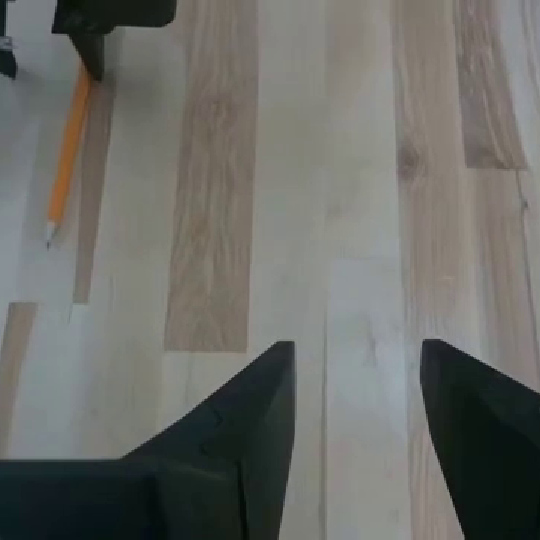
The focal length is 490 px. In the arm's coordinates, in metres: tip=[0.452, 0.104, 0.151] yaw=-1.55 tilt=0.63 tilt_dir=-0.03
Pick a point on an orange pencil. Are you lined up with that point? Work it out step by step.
Orange pencil: pixel (81, 90)
Where the gripper would land if lowered straight down: (319, 386)
Gap right in the picture ≈ -0.150 m
Gap up in the picture ≈ 0.179 m
Picture right, in the arm's axes = (cos(yaw), sin(yaw)) = (cos(-1.55), sin(-1.55)) = (0.021, -1.000)
Picture up, in the arm's axes = (-sin(yaw), cos(yaw)) = (1.000, 0.021)
Move = gap right * picture right + gap up * picture up = -0.150 * (0.021, -1.000) + 0.179 * (1.000, 0.021) = (0.176, 0.154) m
Target = tip + move = (0.452, 0.104) + (0.176, 0.154) = (0.628, 0.258) m
Length of the move = sqrt(0.176^2 + 0.154^2) = 0.234 m
Lined up (within 0.02 m)? 0.234 >= 0.02, so no
